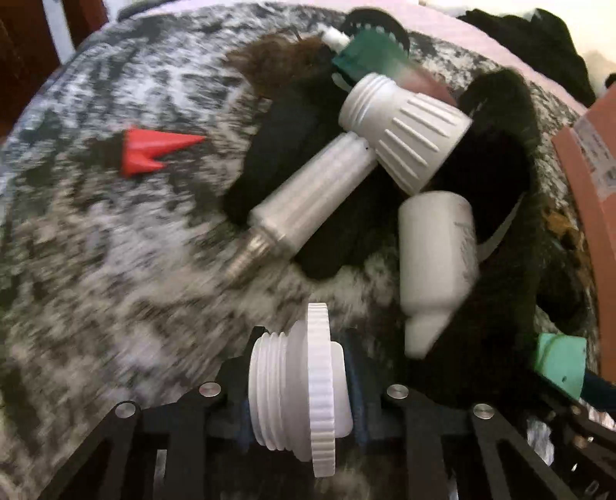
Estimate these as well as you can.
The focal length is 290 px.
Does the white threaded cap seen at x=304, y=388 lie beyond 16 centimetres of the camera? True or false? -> False.
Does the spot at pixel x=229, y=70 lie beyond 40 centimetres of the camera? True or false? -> False.
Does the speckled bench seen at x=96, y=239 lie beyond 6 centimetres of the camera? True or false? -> True.
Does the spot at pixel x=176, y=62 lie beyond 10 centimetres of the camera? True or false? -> True.
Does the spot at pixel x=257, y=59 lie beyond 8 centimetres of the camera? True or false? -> True.
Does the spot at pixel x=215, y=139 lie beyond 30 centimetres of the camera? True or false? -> False.
